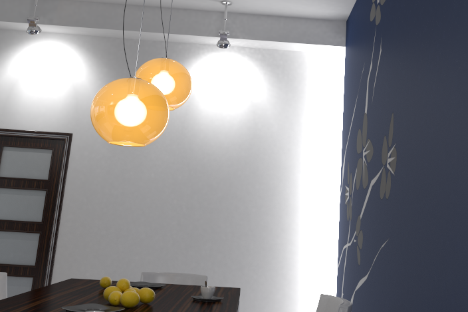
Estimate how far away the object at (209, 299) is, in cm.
323.9
